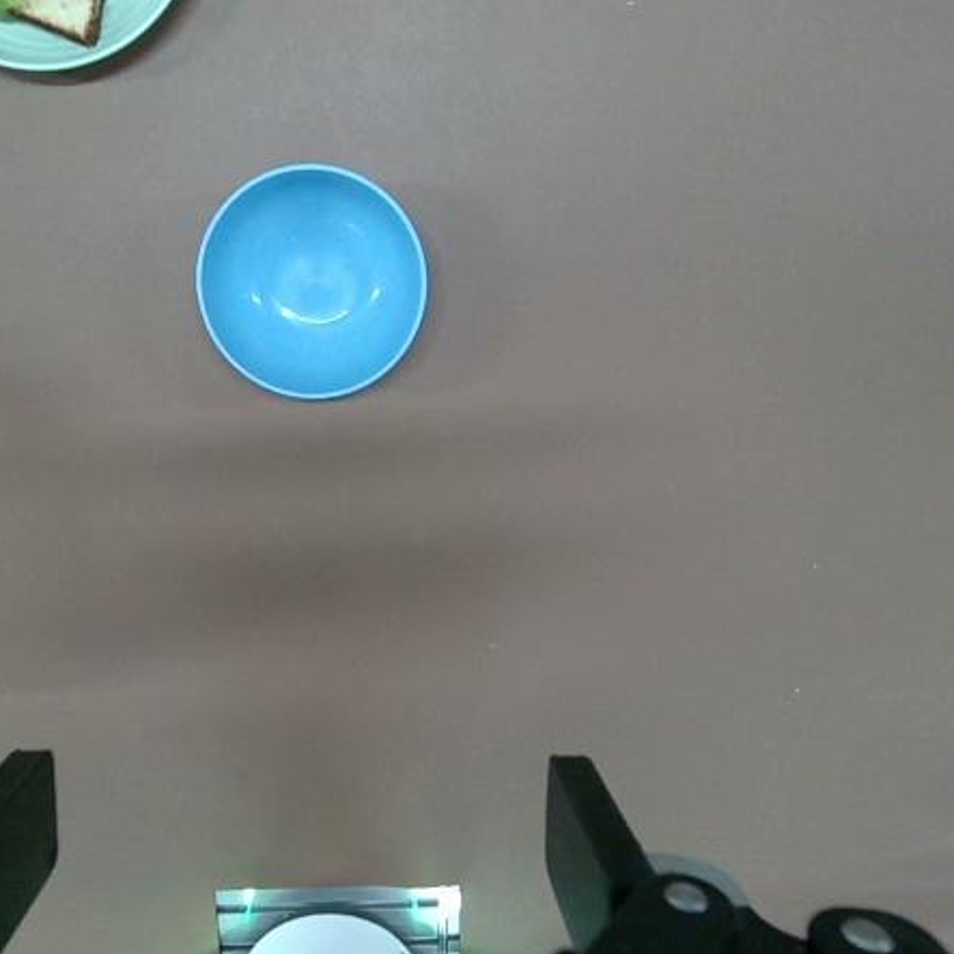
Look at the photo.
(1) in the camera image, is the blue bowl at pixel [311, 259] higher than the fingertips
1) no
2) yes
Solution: 2) yes
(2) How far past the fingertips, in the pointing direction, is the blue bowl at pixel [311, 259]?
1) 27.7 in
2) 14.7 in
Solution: 2) 14.7 in
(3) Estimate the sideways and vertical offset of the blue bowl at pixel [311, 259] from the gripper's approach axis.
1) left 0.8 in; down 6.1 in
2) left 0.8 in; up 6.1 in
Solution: 2) left 0.8 in; up 6.1 in
